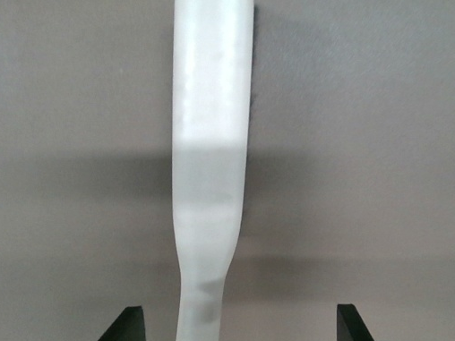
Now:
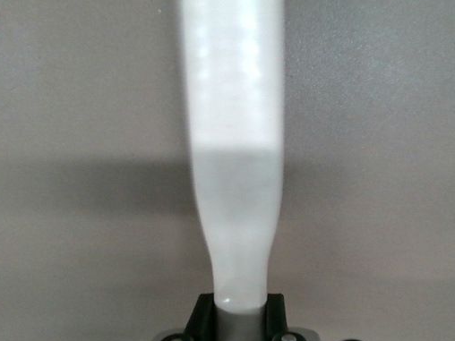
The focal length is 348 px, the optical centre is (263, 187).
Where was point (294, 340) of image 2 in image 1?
on the gripper
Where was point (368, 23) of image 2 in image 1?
[292, 72]
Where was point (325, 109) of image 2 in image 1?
[262, 143]
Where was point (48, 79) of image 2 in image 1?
[34, 128]
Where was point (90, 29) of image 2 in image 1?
[66, 87]
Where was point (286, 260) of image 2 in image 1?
[240, 267]
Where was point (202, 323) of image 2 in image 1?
on the gripper
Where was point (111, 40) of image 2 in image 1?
[83, 95]
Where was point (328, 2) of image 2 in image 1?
[257, 56]
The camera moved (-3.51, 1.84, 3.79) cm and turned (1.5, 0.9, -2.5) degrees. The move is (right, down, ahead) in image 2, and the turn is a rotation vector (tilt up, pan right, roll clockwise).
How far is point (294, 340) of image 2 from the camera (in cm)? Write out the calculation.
Same point in image 1: it moves with the camera, so can't triangulate
Estimated depth ≈ 11.6 cm
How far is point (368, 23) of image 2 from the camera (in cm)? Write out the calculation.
Same point in image 1: (292, 72)
Lens distortion: small
Corrected for the turn = (292, 72) rotated by (-1.5, -0.9, 2.5) degrees = (291, 83)
Shift in x = 291 − 368 = -77 px
Pixels from centre = 291 − 263 = 28 px
Depth = (focal length × move right − pixels from centre × move ahead) ÷ shift = (348 × (-3.51) − 28 × 3.79) ÷ (-77) = (-1221.48 − 106.12) ÷ (-77) = -1327.6 ÷ (-77) = 17.2 cm
